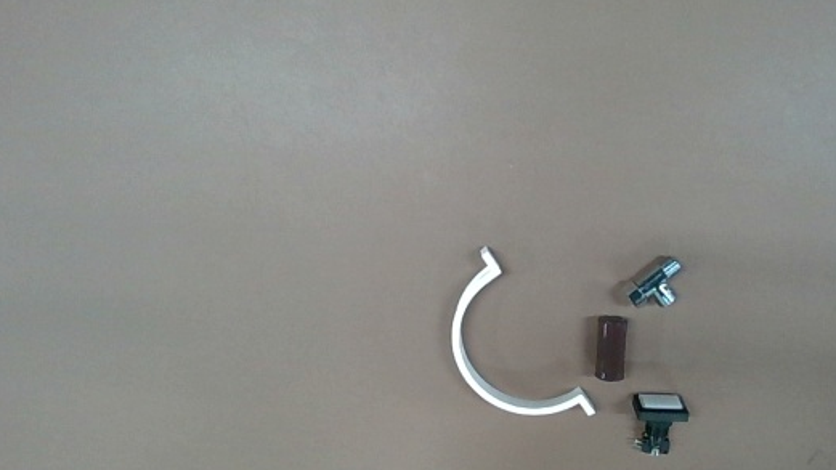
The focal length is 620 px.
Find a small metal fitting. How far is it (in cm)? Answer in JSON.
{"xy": [650, 286], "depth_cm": 59.9}
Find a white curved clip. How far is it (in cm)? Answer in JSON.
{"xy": [496, 398], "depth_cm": 62.8}
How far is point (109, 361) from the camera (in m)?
0.654
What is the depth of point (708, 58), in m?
0.575
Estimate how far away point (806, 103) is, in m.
0.581
